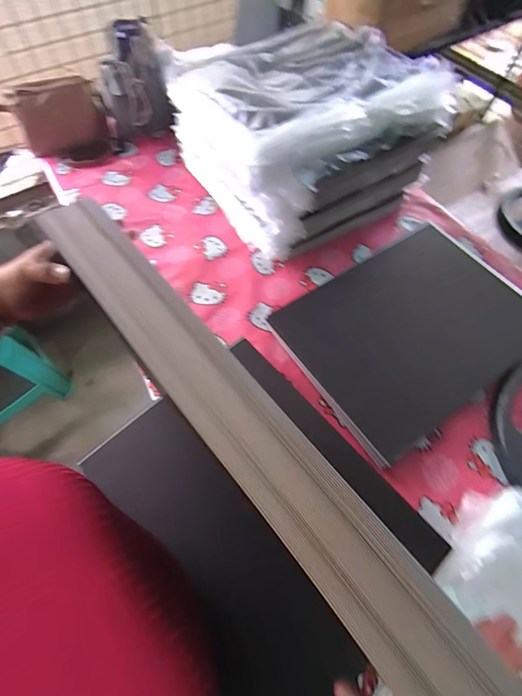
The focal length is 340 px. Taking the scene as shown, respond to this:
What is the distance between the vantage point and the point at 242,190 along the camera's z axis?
0.819m

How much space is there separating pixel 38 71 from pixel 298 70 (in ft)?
2.479

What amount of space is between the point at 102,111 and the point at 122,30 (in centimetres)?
21.7

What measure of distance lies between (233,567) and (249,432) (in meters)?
0.483

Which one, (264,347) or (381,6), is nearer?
(264,347)

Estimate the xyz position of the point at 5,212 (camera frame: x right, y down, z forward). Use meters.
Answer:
(-0.881, -0.468, 1.189)

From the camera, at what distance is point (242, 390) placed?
25.5 centimetres

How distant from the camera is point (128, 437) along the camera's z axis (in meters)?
0.633

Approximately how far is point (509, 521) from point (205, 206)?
978mm

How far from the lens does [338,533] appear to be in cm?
20.9

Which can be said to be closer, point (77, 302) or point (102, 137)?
point (102, 137)

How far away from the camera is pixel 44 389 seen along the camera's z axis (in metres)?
1.350

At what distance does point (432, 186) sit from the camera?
144.2 centimetres

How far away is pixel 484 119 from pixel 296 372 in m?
1.635

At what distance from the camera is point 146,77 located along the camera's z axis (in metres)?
0.979

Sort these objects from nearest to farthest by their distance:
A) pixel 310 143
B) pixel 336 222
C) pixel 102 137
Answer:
pixel 310 143, pixel 336 222, pixel 102 137

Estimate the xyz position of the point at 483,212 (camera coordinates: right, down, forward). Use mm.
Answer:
(902, -548, 1396)

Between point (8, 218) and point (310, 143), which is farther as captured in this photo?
point (8, 218)

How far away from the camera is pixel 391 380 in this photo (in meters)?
0.837

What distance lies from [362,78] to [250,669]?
45.54 inches

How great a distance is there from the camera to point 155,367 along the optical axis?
0.271m

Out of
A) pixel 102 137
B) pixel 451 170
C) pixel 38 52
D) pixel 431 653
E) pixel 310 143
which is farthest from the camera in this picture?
pixel 451 170

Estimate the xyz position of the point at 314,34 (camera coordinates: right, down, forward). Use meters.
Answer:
(0.137, -0.811, 0.891)
